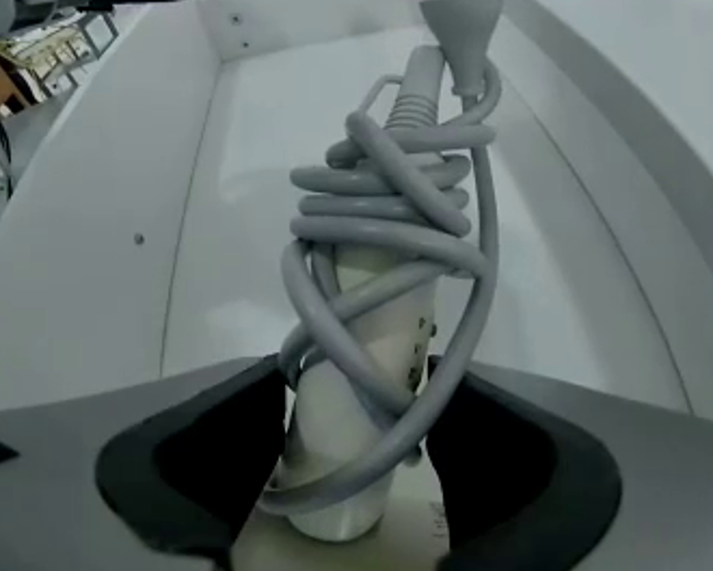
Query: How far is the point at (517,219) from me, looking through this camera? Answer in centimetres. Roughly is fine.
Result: From the viewpoint of this photo, the point at (517,219) is 19 centimetres away.
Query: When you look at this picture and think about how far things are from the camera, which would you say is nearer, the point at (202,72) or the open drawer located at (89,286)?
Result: Between the point at (202,72) and the open drawer located at (89,286), the one closer to the camera is the open drawer located at (89,286).
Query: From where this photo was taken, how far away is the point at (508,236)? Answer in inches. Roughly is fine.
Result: The camera is separated from the point at (508,236) by 7 inches.
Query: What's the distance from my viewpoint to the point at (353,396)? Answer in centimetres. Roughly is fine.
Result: The point at (353,396) is at a depth of 9 centimetres.
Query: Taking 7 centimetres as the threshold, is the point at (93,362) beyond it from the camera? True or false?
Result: True.
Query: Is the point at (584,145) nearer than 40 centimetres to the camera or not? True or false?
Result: True.
